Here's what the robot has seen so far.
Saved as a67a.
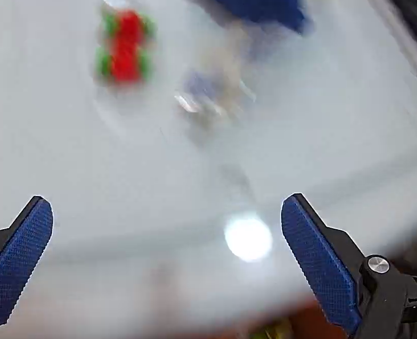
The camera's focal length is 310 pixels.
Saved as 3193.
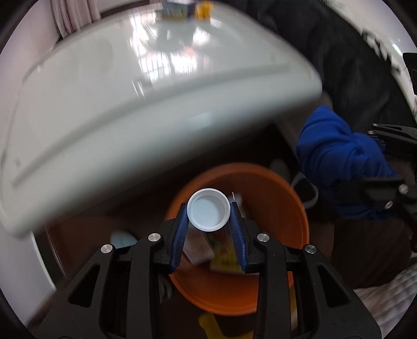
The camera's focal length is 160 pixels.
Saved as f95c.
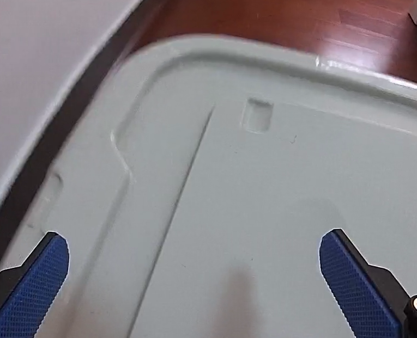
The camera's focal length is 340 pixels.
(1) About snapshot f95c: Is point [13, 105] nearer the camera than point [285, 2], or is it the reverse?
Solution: Point [13, 105] is the nearer one.
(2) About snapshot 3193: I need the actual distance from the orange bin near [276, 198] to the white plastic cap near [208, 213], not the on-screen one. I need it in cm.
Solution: They're about 20.7 cm apart.
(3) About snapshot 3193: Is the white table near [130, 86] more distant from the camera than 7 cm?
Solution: yes
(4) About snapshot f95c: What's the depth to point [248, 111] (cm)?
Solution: 23.5 cm, roughly.
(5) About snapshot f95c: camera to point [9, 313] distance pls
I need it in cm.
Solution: Its depth is about 6.6 cm.
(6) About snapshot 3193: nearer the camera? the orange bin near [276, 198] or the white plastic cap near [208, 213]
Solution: The white plastic cap, by the look of it.
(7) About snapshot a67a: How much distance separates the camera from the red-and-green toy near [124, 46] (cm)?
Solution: I'd say 23.4 cm.
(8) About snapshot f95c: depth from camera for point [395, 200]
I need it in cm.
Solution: I'd estimate 19.6 cm.
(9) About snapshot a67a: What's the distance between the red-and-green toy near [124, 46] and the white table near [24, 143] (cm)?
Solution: 11.2 cm
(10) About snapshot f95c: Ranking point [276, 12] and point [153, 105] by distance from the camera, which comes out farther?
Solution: Point [276, 12] is the more distant one.
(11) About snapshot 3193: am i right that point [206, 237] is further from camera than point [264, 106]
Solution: yes
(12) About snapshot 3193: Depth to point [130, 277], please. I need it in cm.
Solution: Roughly 4.7 cm.
